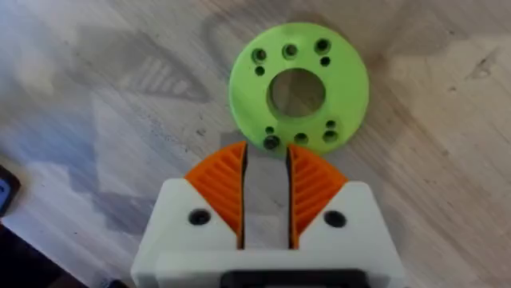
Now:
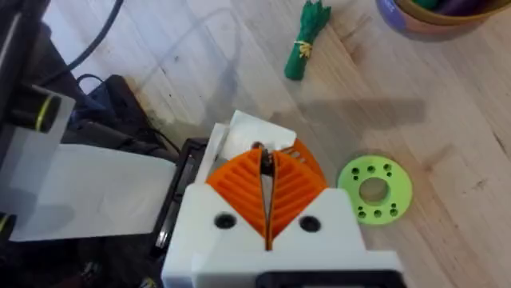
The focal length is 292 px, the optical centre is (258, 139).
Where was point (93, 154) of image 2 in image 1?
out of view
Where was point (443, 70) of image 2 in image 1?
out of view
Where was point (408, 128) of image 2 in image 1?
out of view
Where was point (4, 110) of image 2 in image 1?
moved
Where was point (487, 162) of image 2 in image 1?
[492, 13]
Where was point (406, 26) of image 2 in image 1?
out of view
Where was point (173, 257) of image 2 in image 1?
on the gripper
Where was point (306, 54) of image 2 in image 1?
out of view
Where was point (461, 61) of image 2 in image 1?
out of view
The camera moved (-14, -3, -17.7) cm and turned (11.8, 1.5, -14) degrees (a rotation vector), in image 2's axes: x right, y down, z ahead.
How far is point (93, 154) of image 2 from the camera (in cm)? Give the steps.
In image 1: out of view, so can't triangulate
Depth by eye ≈ 17.8 cm
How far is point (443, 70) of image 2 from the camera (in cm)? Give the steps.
In image 1: out of view, so can't triangulate
Depth by eye ≈ 35.8 cm
